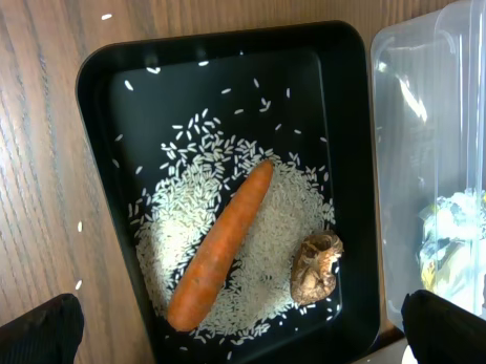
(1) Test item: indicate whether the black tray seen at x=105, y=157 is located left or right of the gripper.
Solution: left
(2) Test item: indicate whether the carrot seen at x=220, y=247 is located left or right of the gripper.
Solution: left
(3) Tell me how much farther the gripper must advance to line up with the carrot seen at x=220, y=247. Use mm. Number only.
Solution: 124
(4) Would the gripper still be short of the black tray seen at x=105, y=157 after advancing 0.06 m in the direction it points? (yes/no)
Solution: yes
